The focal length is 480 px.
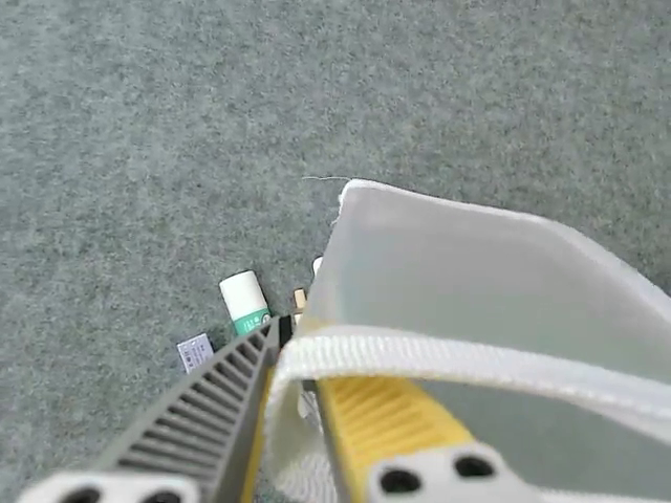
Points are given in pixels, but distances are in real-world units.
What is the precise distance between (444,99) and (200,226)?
179 mm

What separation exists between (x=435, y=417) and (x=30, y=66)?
286 millimetres

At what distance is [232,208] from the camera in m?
0.270

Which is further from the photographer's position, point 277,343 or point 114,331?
point 114,331

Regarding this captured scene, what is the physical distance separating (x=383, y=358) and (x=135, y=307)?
0.183 metres

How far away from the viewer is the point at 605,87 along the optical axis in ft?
1.139

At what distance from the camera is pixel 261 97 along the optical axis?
0.289 meters

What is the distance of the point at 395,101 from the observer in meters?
0.308

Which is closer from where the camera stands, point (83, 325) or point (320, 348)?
point (320, 348)

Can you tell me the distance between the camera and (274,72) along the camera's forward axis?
29.5cm

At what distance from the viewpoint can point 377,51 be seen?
0.314 meters

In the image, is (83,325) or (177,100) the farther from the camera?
(177,100)

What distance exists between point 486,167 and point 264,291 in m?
0.165

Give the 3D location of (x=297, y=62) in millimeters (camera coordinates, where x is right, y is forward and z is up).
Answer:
(-17, 300, 114)

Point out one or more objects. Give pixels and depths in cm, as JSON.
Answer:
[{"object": "glue stick", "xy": [243, 302], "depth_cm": 24.3}]

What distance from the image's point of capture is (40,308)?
238 mm

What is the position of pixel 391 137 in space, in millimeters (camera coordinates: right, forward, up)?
(43, 301, 67)

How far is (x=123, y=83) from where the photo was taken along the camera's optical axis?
10.77 inches
